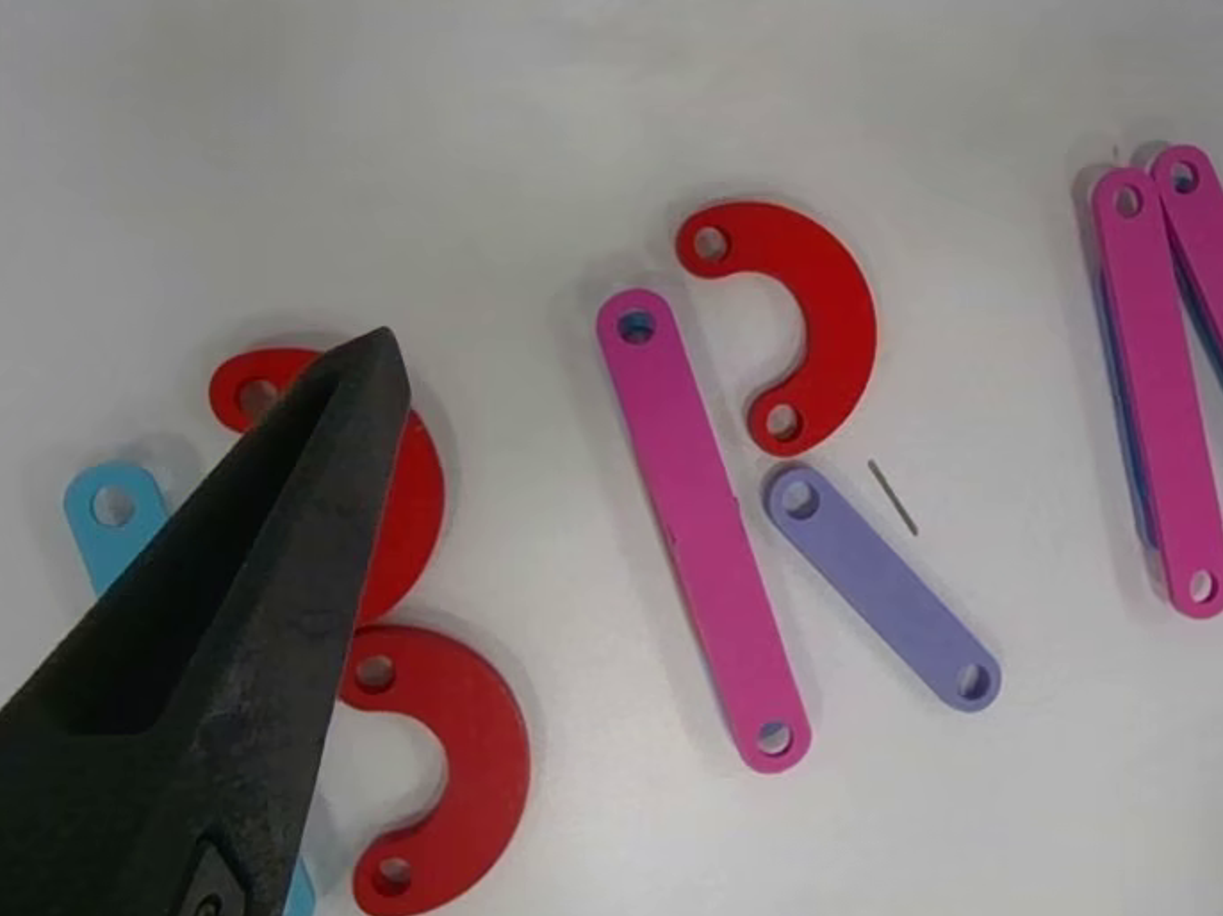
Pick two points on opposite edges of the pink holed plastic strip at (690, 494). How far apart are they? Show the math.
Actual span ≈ 13.2 cm
Edge pixels: (623, 293), (783, 768)
Span in the image = √((783 - 623)² + (768 - 293)²) = 501 px
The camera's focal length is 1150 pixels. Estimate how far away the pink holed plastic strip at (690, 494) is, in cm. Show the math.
Distance = focal length · actual span / span in the image = 1150 · 13.2 / 501 = 30.3 cm
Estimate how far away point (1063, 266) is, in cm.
33.1
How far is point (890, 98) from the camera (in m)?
0.318
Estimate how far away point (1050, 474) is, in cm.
33.0
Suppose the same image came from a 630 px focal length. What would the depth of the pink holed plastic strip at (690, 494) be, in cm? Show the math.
Distance = focal length · actual span / span in the image = 630 · 13.2 / 501 = 16.6 cm
